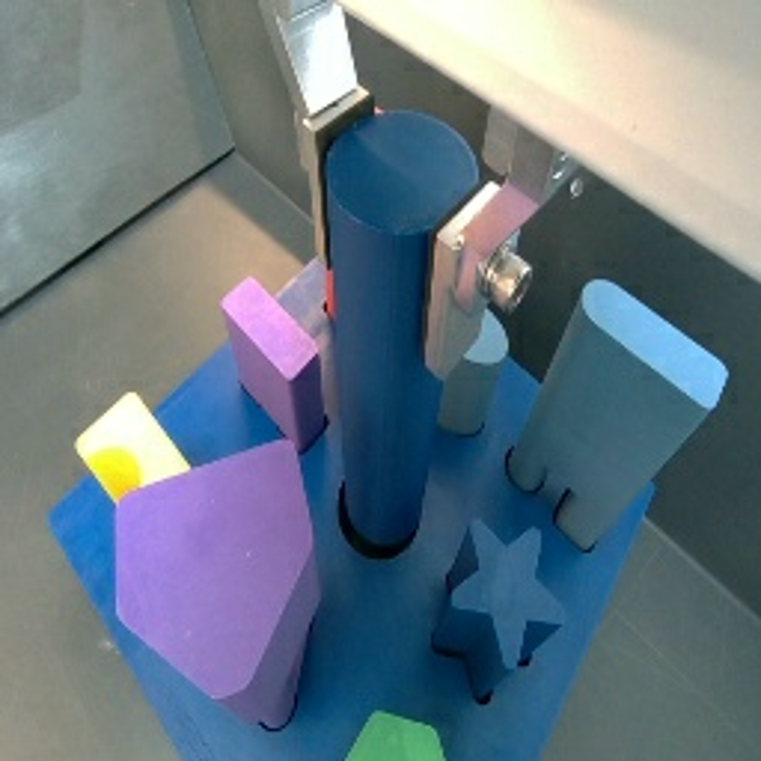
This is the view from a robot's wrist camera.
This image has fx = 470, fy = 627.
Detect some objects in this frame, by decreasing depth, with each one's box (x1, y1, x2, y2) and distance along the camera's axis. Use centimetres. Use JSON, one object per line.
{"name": "purple rectangular block", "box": [223, 279, 324, 452], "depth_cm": 21.6}
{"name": "blue board", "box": [51, 345, 651, 761], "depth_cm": 21.1}
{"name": "yellow block", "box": [74, 392, 190, 502], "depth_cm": 19.4}
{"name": "light blue oval block", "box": [508, 279, 728, 550], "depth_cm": 17.3}
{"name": "blue star block", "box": [431, 520, 565, 702], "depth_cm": 17.0}
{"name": "purple hexagonal block", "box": [116, 440, 321, 728], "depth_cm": 12.6}

